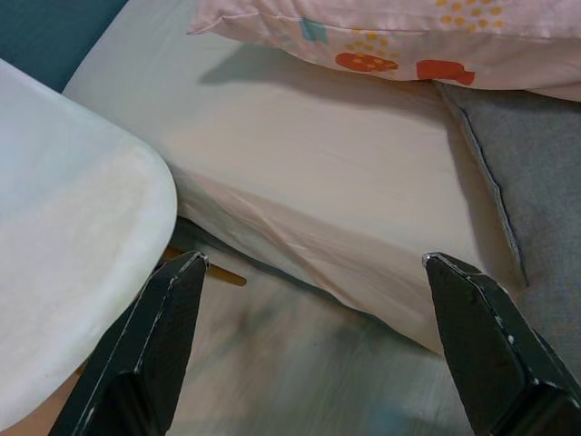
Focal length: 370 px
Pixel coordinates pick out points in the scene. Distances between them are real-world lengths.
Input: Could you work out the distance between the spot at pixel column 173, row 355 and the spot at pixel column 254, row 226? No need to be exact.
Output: 41 centimetres or so.
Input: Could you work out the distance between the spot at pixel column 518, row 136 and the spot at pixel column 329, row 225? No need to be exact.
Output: 20 centimetres or so.
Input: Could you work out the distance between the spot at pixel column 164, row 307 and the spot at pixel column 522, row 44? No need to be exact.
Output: 36 centimetres or so.
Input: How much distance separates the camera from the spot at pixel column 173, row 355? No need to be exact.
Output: About 8 centimetres.
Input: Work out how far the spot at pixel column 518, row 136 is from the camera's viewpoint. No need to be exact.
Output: It's about 35 centimetres away.
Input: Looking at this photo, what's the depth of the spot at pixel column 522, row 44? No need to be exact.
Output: 31 centimetres, roughly.
